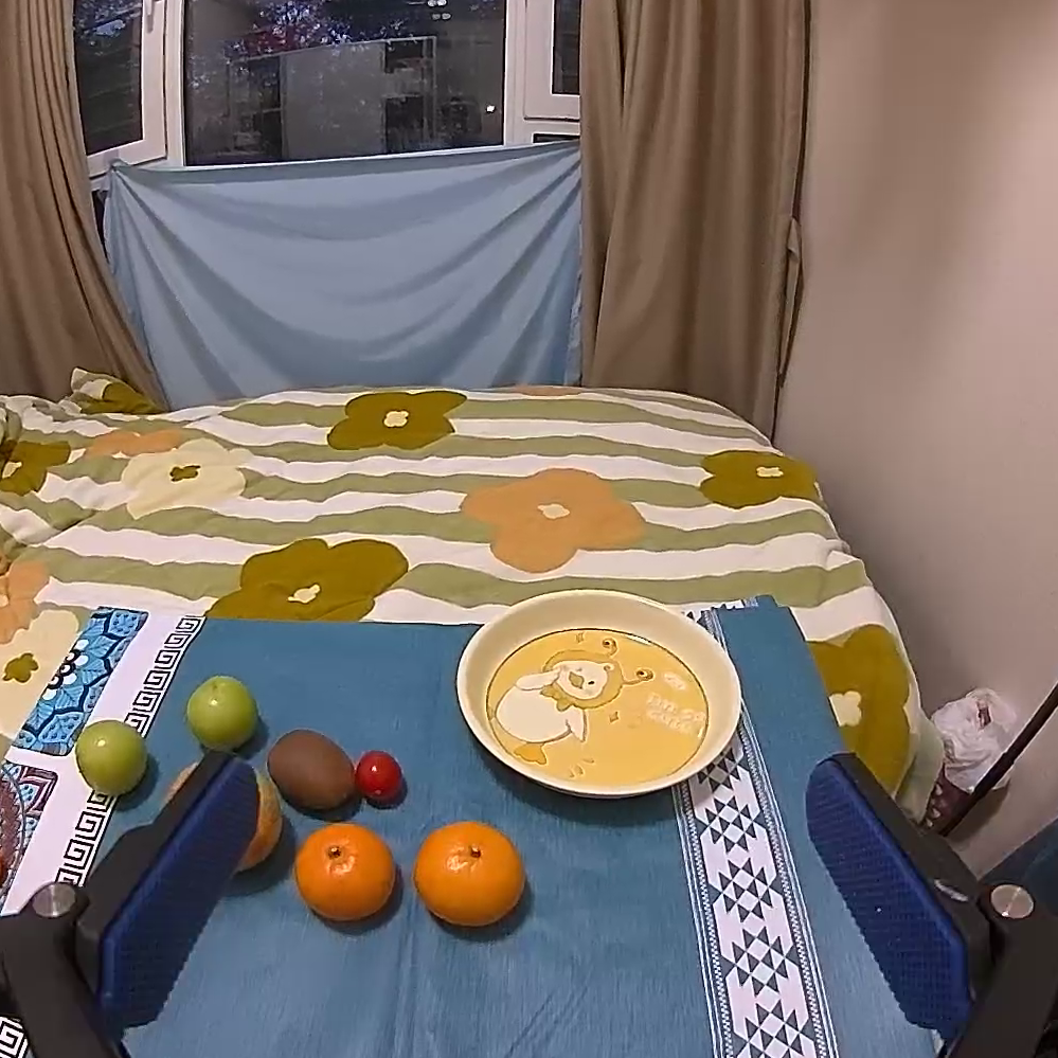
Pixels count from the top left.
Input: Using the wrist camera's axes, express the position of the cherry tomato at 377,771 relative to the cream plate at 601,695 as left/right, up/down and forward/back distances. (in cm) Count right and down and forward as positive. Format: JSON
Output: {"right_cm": -14.9, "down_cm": 3.5, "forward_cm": -8.3}
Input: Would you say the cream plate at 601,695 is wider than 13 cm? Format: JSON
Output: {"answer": true}
